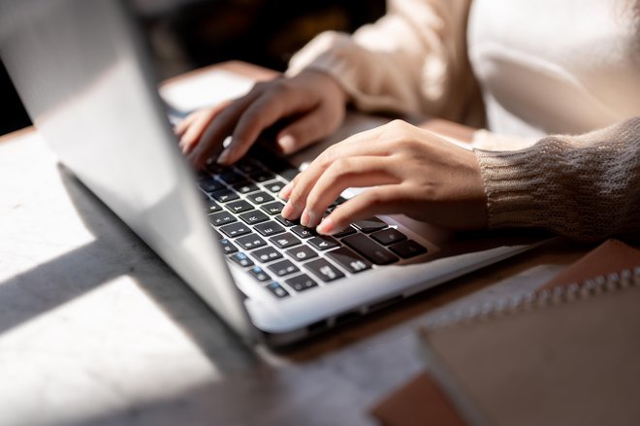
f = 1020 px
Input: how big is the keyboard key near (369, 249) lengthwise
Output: 4.0 cm.
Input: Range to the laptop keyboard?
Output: 73.4 cm.
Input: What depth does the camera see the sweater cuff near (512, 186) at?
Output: 73.8 cm.
